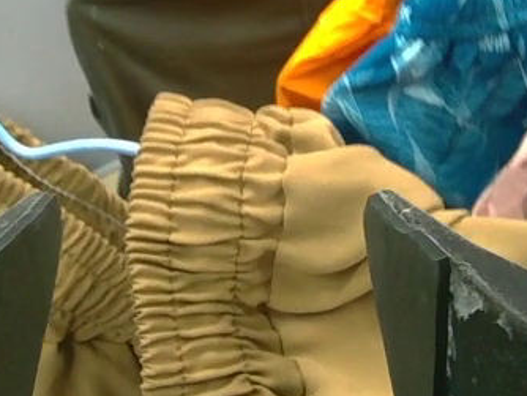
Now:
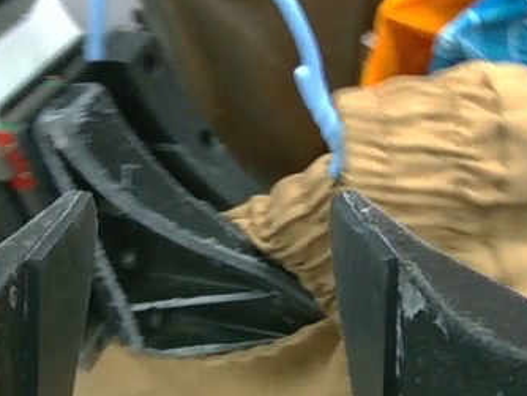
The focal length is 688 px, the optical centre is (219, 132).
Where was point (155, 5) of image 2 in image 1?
[101, 88]
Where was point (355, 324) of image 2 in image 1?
on the gripper
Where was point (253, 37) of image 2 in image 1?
hidden
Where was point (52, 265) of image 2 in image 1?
on the gripper
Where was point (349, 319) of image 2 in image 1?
on the gripper
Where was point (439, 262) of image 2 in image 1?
on the gripper
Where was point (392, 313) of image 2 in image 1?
on the gripper
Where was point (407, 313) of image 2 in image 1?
on the gripper
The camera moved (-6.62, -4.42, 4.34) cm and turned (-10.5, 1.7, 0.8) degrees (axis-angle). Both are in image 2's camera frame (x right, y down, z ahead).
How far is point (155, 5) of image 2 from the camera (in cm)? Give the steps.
Match in image 1: (101, 88)
Lens distortion: small
With the camera's turn undone = (101, 88) rotated by (10.5, -1.7, -0.8) degrees = (75, -40)
Shift in x = 75 - 155 = -80 px
Pixels from centre = 75 - 219 = -144 px
Depth = (focal length * move right - pixels from centre * move ahead) / shift = (688 * (-6.62) - (-144) * 4.34) / (-80) = (-4554.56 - (-624.96)) / (-80) = -3929.6 / (-80) = 49.1 cm
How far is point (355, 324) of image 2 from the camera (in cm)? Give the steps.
Match in image 1: it moves with the camera, so can't triangulate
Depth ≈ 12.1 cm
